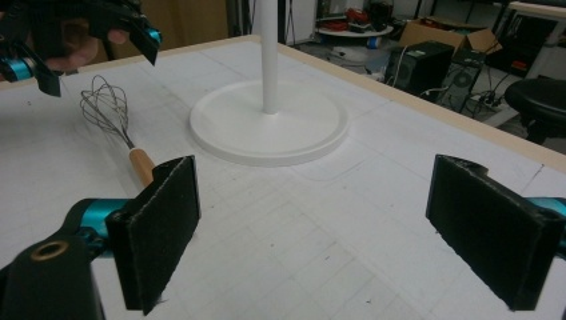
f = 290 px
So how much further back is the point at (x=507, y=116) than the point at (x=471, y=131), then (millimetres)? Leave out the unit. 1364
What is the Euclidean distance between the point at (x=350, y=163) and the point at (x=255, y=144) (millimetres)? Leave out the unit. 106
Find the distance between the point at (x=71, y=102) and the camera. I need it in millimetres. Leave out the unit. 418
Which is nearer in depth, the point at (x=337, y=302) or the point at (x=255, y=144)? point at (x=337, y=302)
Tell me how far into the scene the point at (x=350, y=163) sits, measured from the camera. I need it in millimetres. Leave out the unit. 319
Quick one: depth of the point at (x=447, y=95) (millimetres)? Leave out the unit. 1676
